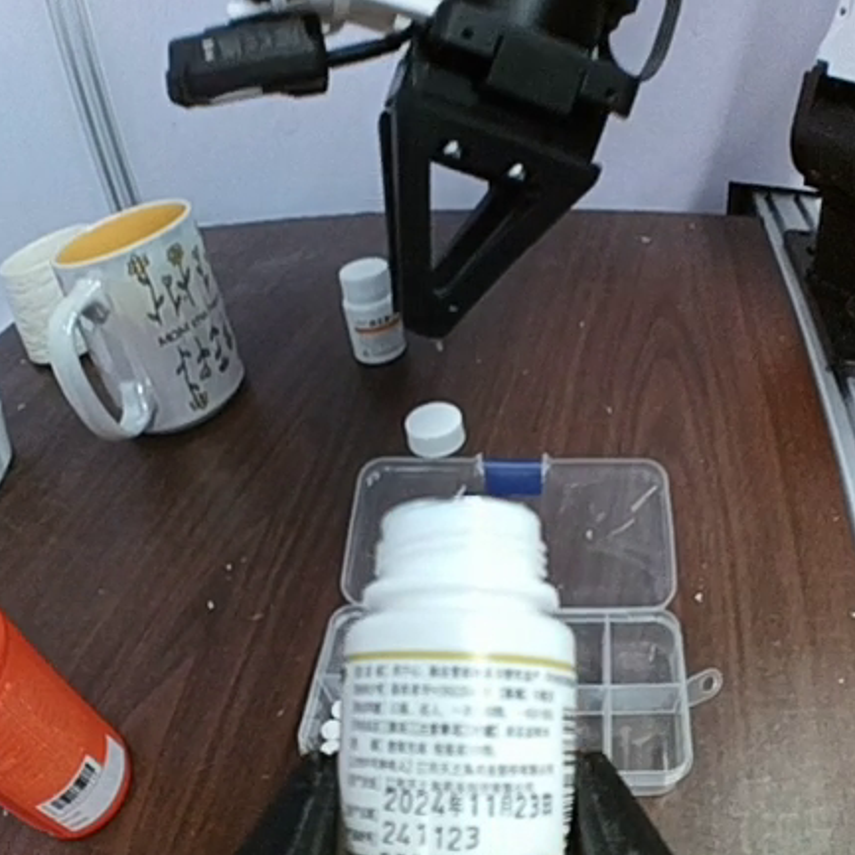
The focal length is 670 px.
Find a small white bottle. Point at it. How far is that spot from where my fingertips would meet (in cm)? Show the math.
Where the fingertips would meet: at (453, 787), depth ≈ 9.3 cm
Small white bottle: at (378, 338), depth ≈ 39.3 cm
Forward = object depth - fingertip depth = 39.3 - 9.3 = 30.0 cm
Right of the fingertips ≈ -4.2 cm
Down from the fingertips ≈ -11.5 cm
Straight-line distance = sqrt(forward^2 + right^2 + down^2) = sqrt(30.0^2 + (-4.2)^2 + (-11.5)^2) = 32.4 cm
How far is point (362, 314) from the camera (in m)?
0.38
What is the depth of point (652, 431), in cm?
32.5
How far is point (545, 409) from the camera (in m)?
0.35
